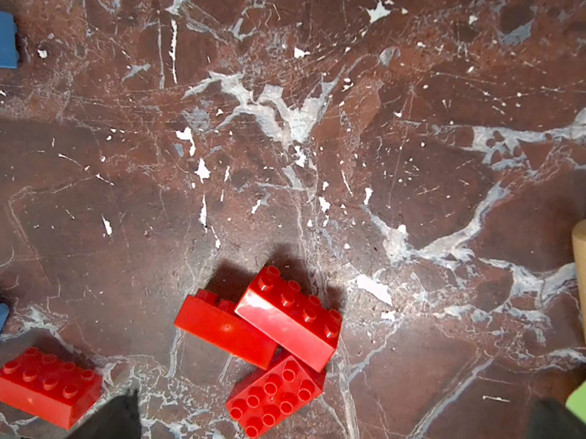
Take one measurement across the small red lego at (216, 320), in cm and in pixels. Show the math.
Physical span ~ 6.3 cm
Edges: (183, 304), (275, 350)
Span in pixels = sqrt((275 - 183)**2 + (350 - 304)**2) = 103 px
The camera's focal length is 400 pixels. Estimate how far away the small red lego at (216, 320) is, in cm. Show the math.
Depth = focal length * physical span / span in pixels = 400 * 6.3 / 103 = 24.5 cm
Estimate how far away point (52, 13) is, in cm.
25.2
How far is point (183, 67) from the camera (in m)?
0.247
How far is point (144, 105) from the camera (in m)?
0.256
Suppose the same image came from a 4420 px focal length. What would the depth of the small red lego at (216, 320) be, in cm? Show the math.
Depth = focal length * physical span / span in pixels = 4420 * 6.3 / 103 = 270.3 cm
